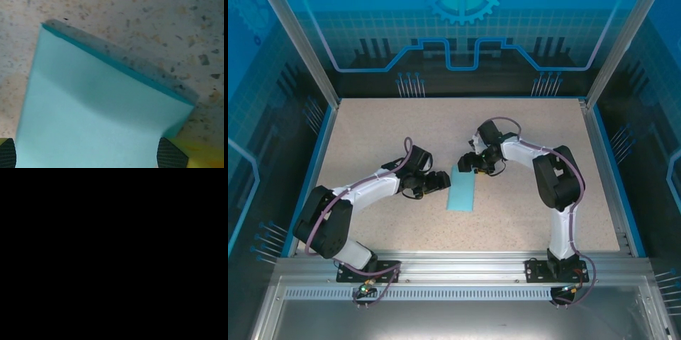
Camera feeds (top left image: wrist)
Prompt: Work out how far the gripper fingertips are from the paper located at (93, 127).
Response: around 0.024 metres

